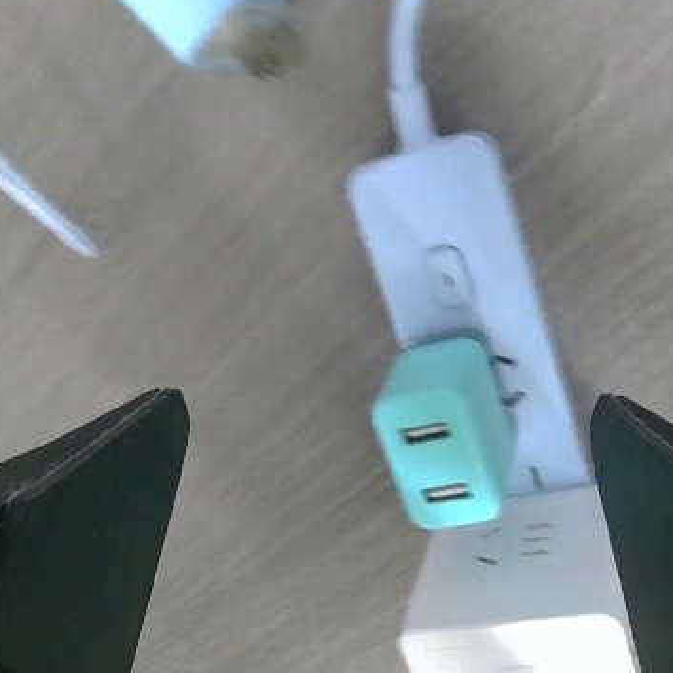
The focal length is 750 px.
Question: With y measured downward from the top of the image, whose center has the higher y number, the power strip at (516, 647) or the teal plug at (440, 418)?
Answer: the power strip

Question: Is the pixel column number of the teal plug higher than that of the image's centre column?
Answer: yes

